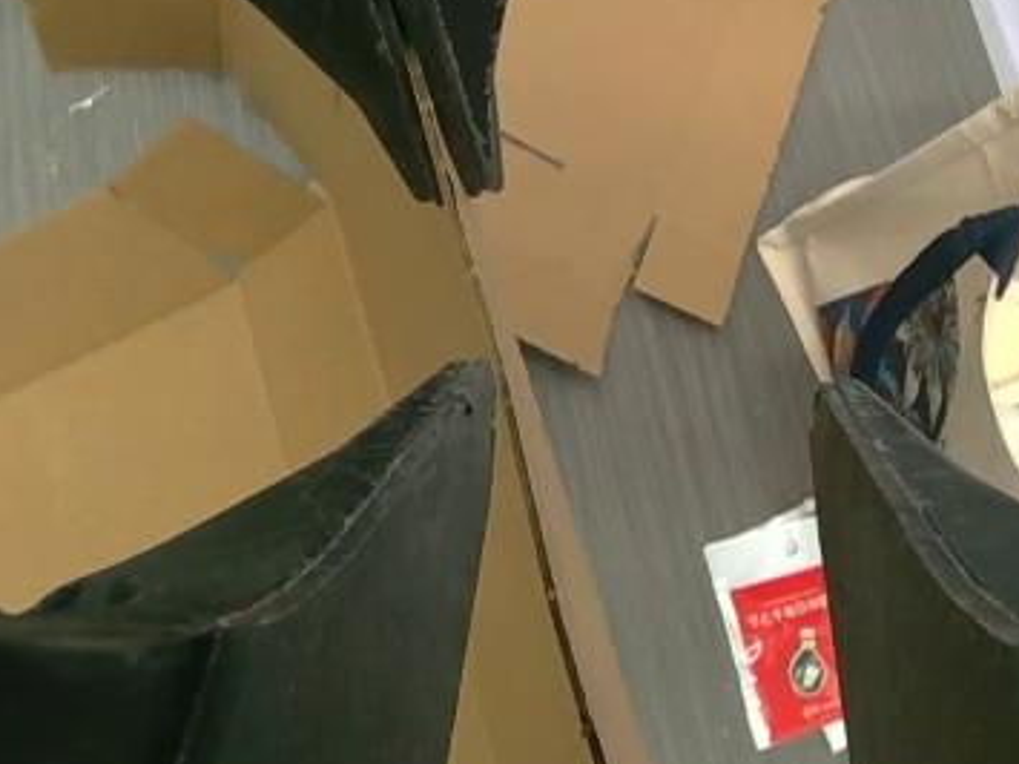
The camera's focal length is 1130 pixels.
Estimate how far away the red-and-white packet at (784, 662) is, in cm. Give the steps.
Physical span ~ 11.0 cm
Edge pixels: (757, 525), (800, 737)
Span in pixels = sqrt((800 - 757)**2 + (737 - 525)**2) = 216 px
Depth = focal length * physical span / span in pixels = 1130 * 11.0 / 216 = 57.5 cm
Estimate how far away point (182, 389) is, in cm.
48.9
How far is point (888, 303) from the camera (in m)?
0.482
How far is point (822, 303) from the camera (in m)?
0.656
